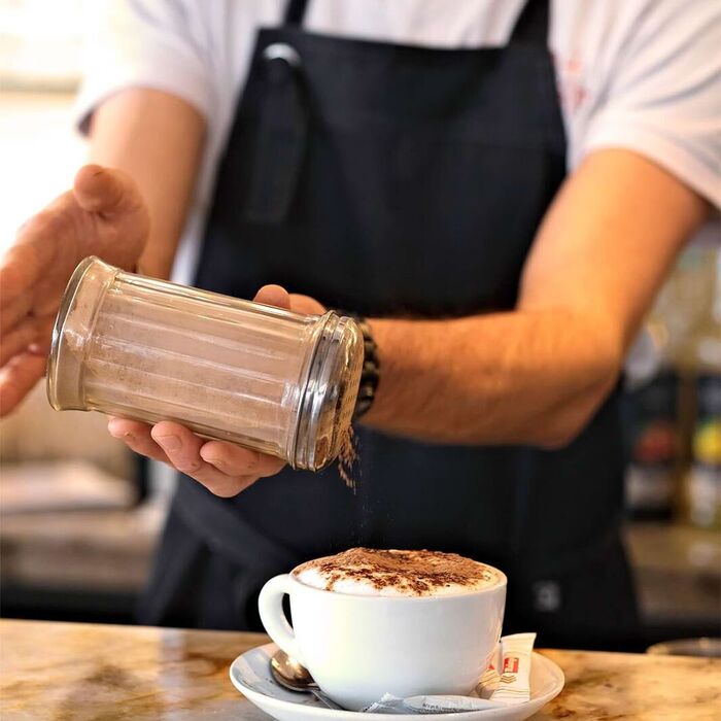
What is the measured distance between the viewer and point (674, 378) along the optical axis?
244 cm

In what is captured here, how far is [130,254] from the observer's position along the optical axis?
3.75 ft

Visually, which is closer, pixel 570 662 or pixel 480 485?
pixel 570 662

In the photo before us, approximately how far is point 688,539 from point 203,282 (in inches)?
51.7

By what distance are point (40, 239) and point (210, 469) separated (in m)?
0.36

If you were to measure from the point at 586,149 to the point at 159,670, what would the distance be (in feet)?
2.77

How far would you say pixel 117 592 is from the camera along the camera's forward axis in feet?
7.51

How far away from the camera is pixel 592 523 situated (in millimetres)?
1503

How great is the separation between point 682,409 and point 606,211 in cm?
124

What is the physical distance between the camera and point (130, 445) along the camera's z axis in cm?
80

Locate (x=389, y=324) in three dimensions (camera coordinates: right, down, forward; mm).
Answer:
(27, -33, 1073)

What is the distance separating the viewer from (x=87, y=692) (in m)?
0.84

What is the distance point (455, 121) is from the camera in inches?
57.9

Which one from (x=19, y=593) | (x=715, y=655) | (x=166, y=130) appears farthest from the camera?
(x=19, y=593)

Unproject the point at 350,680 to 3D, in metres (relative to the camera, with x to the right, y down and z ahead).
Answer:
(-0.01, 0.20, 0.73)

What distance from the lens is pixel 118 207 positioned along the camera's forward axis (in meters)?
1.08

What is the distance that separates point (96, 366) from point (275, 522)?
0.68 m

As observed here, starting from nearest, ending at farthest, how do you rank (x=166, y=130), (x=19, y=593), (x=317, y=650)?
(x=317, y=650) < (x=166, y=130) < (x=19, y=593)

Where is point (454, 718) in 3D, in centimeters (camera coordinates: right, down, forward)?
(6, 21, 68)

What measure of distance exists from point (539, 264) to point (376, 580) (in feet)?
2.38

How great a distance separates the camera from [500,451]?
146cm

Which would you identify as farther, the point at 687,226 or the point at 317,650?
the point at 687,226

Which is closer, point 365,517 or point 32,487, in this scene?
point 365,517
